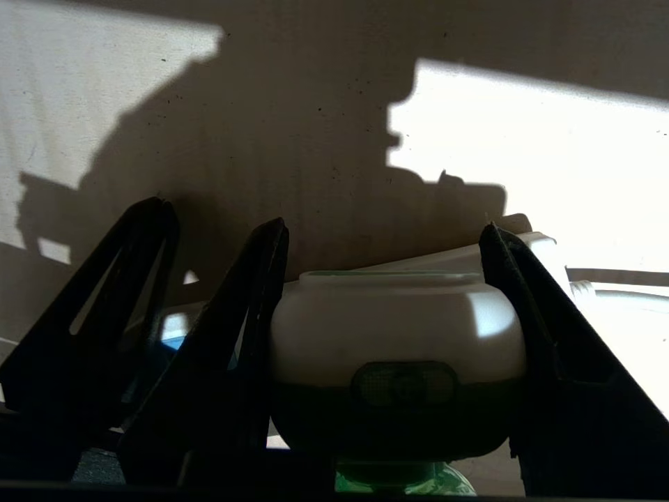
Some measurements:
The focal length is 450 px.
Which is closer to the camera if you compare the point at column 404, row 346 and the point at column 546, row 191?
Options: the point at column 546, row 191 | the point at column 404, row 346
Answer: the point at column 404, row 346
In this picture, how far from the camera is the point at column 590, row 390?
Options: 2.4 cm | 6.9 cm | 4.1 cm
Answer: 6.9 cm
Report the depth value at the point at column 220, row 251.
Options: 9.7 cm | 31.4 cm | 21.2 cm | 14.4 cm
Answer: 21.2 cm
